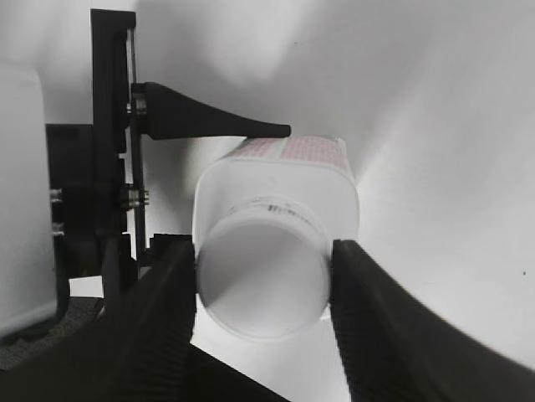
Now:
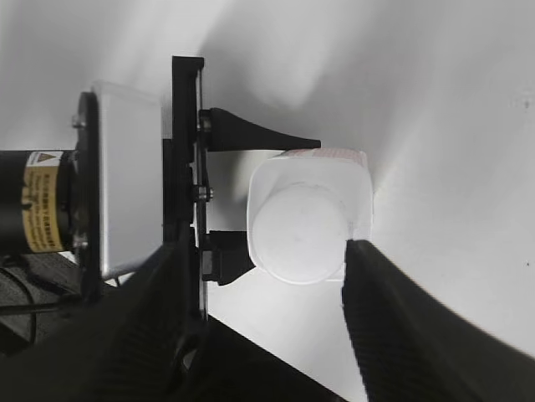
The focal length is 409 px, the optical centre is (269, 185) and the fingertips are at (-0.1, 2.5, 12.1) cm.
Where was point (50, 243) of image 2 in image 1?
out of view
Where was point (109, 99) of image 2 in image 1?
out of view
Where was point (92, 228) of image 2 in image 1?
out of view
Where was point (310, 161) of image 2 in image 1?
[276, 166]
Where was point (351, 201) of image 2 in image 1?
[330, 220]
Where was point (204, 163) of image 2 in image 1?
[137, 157]
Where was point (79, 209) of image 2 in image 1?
out of view
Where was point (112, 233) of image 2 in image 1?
out of view
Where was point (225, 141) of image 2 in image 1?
[164, 128]
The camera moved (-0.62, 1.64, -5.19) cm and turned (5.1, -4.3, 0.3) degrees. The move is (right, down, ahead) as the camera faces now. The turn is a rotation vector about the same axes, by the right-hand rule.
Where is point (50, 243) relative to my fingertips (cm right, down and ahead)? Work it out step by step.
Match in image 1: out of view, so can't triangulate
Depth ≈ 21.6 cm
Right of the camera ≈ -11.4 cm
Down from the camera ≈ 3.0 cm
Offset = (right, down, depth) - fingertips = (-11.4, 3.0, 21.6) - (-0.1, 2.5, 12.1) = (-11.3, 0.5, 9.5) cm
Between the fingers? no
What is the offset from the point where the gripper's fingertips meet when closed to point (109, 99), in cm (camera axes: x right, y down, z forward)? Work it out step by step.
Match in image 1: out of view, so can't triangulate
Depth ≈ 15.2 cm
Right of the camera = (x - centre x) · depth / focal length = (109 - 269) · 15.2 / 409 = -5.9 cm
Down from the camera = (y - centre y) · depth / focal length = (99 - 185) · 15.2 / 409 = -3.2 cm
Offset = (right, down, depth) - fingertips = (-5.9, -3.2, 15.2) - (-0.1, 2.5, 12.1) = (-5.8, -5.7, 3.1) cm
Between the fingers? no
